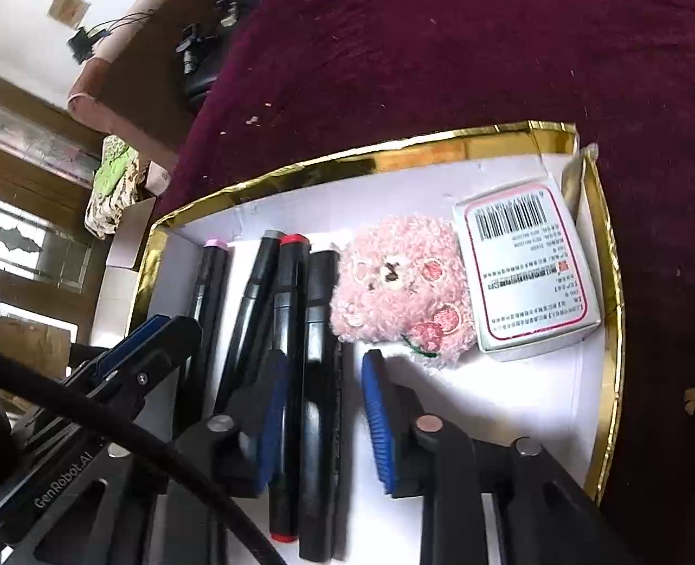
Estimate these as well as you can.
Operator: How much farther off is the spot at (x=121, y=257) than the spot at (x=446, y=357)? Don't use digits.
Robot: Nine hundred twenty-one millimetres
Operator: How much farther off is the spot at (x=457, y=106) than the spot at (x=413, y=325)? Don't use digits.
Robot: Thirty-six millimetres
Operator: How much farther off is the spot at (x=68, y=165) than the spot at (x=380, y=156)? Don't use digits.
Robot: One thousand eight hundred fifty-three millimetres
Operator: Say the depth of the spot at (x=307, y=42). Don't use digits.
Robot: Two hundred thirty-six millimetres
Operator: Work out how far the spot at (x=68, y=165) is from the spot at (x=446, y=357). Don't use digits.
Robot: Three thousand two hundred one millimetres
